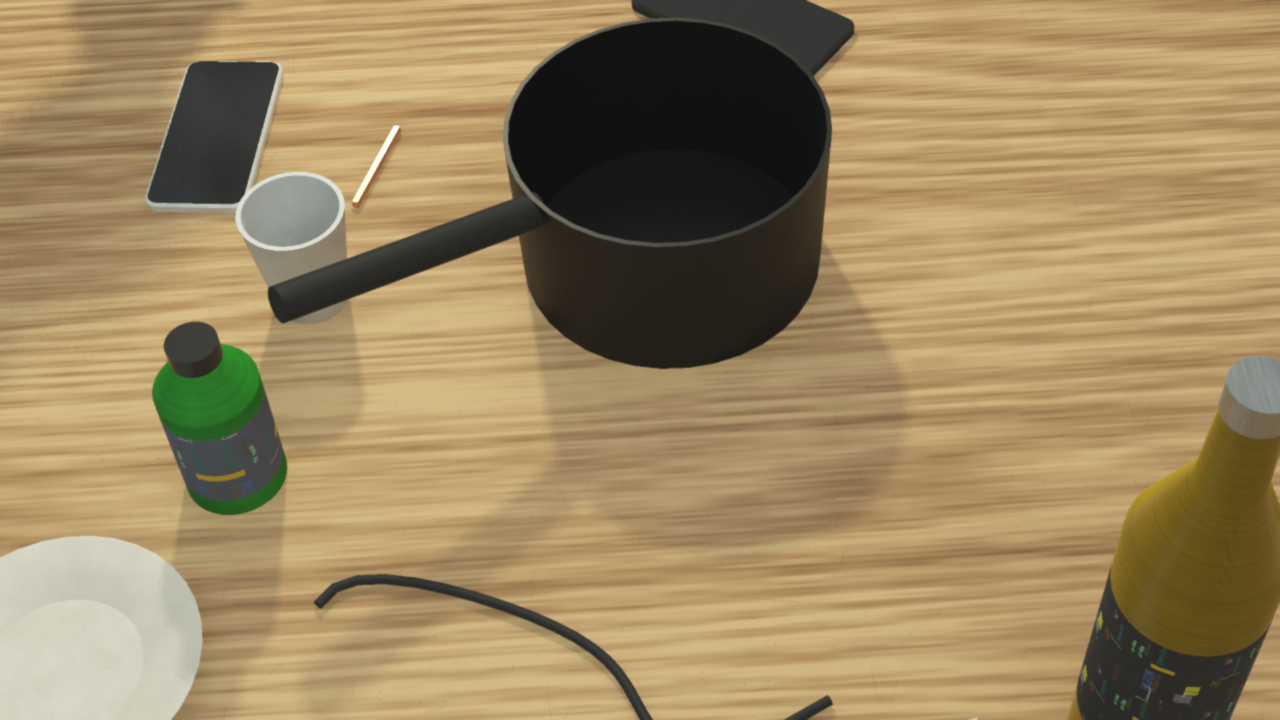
From the lens, the spot at (593, 313) is about 1.13 m away.
The real-world distance between the bottle at (1194, 572) and the phone at (215, 137) is approximately 0.76 m.
For the pot at (643, 173) versus the bottle at (1194, 572), closer to the camera is the bottle.
The distance from the camera to the phone at (215, 137) is 1.29 m.
The Euclidean distance from the pot at (643, 173) to the spot at (270, 471) measures 0.34 m.
The distance of the spot at (1085, 311) from the spot at (236, 106) is about 0.60 m.
Between the spot at (270, 471) and the spot at (491, 192), the one that comes first in depth is the spot at (270, 471).
The distance between the lens and the spot at (1085, 311) is 1.17 m.
